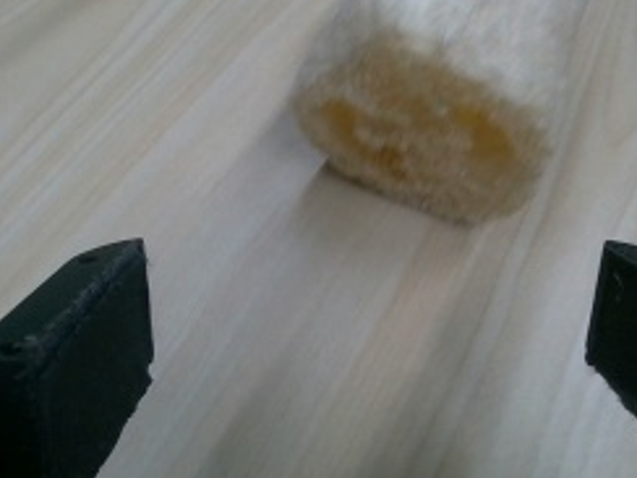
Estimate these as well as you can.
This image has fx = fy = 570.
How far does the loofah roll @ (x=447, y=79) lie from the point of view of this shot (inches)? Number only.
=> 4.3
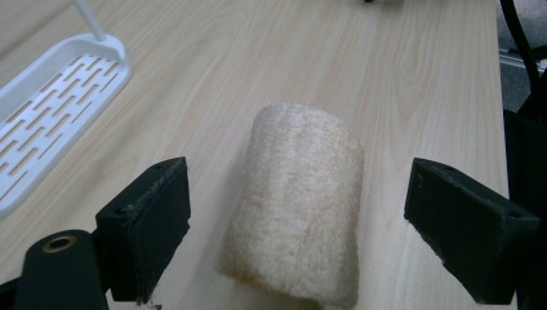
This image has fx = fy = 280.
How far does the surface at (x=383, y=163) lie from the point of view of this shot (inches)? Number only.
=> 7.3
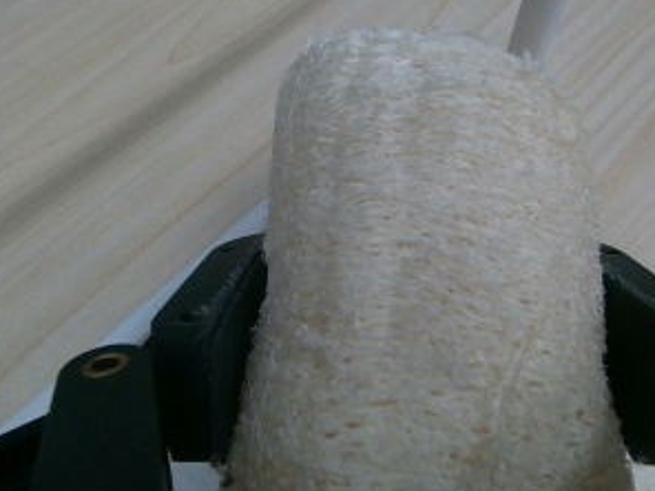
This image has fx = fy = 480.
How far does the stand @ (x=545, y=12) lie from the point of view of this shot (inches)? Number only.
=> 3.1
